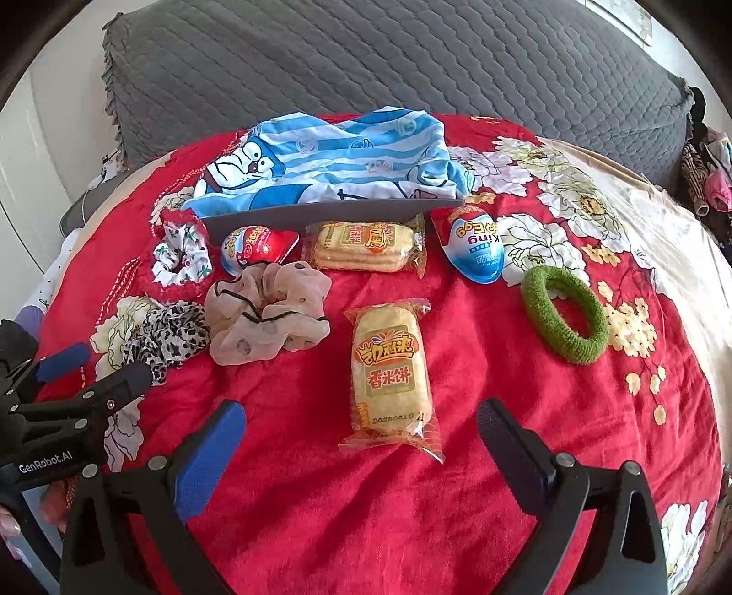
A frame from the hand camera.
<question>Can you see a rice cracker packet?</question>
<answer>yep</answer>
<question>Find the real distance, not the image one, between the spot at (479, 259) and the spot at (569, 389).</question>
<answer>11.3 cm</answer>
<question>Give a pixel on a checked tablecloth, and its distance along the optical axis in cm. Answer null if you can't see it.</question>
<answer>null</answer>
<question>What is the depth value of the grey tray located at (333, 212)? Answer null if you can't see it.</question>
<answer>23.4 cm</answer>
<question>When you look at this photo, can you tell me which of the two, the blue striped cartoon cloth located at (330, 156) or the spot at (245, 268), is positioned farther away from the camera that took it? Answer null if you can't see it.</question>
<answer>the blue striped cartoon cloth located at (330, 156)</answer>
